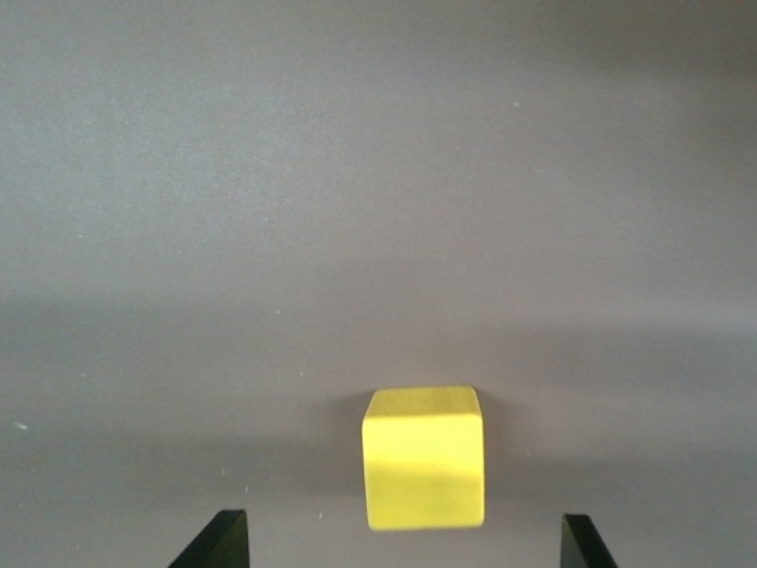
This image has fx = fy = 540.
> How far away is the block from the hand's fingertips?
approximately 2 inches
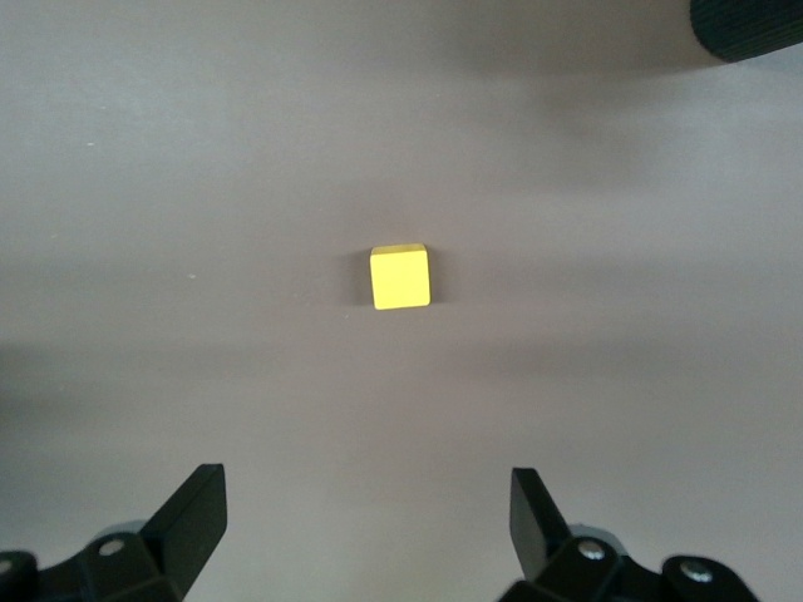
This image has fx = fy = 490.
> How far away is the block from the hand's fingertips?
approximately 11 inches
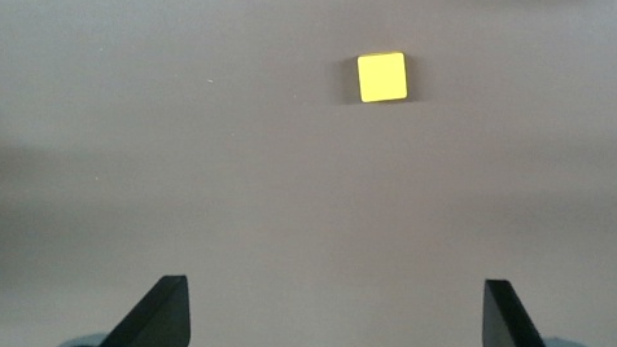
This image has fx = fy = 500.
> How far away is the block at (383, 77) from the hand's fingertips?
approximately 15 inches
